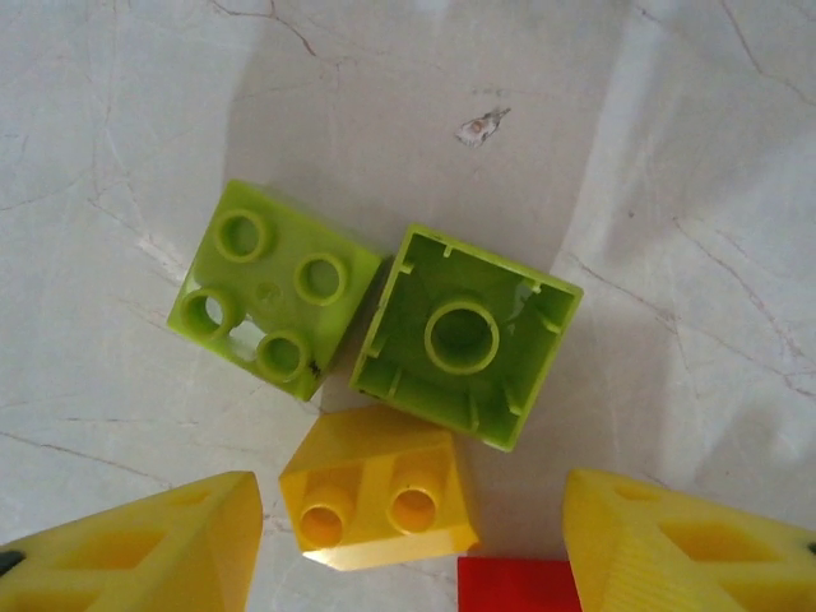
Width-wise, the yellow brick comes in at 3 centimetres.
